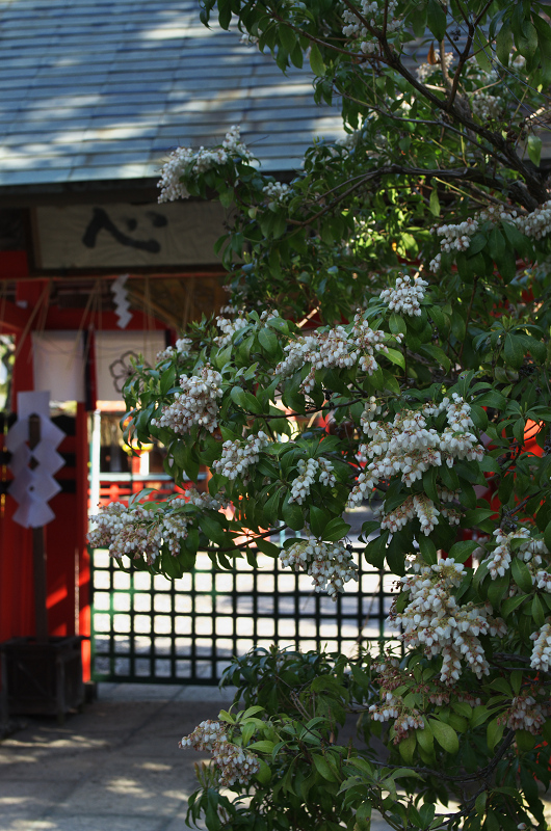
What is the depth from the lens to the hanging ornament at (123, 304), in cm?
545.3
